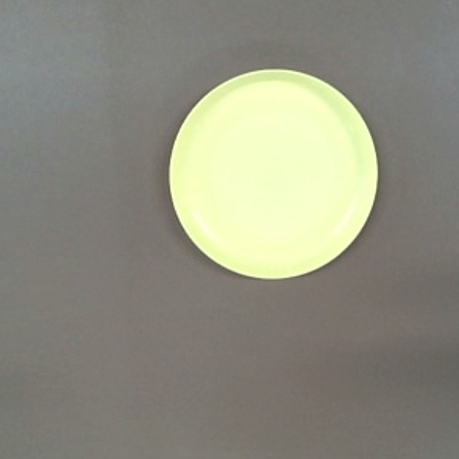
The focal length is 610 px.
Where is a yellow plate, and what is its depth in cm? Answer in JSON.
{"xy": [272, 158], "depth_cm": 54.1}
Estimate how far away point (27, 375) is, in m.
0.592
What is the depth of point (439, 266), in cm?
56.5
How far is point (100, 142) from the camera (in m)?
0.547
